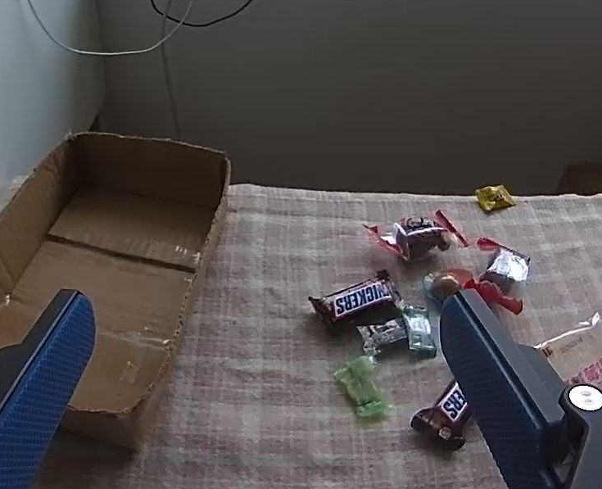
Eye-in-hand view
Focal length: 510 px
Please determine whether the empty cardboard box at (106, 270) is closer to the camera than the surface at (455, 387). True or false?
False
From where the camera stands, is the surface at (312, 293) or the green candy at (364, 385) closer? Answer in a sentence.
Between the surface at (312, 293) and the green candy at (364, 385), the lens is nearest to the green candy at (364, 385).
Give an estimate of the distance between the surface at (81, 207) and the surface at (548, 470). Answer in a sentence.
Between the surface at (81, 207) and the surface at (548, 470), the distance is 462mm.
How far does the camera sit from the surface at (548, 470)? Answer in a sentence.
The distance from the camera to the surface at (548, 470) is 71mm.
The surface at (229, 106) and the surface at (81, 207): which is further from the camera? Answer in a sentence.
Between the surface at (229, 106) and the surface at (81, 207), the object deeper in the scene is the surface at (229, 106).
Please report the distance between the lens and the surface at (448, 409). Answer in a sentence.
The distance from the camera to the surface at (448, 409) is 334mm.
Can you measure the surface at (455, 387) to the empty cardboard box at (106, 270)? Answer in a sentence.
The real-world distance between the surface at (455, 387) and the empty cardboard box at (106, 270) is approximately 295mm.
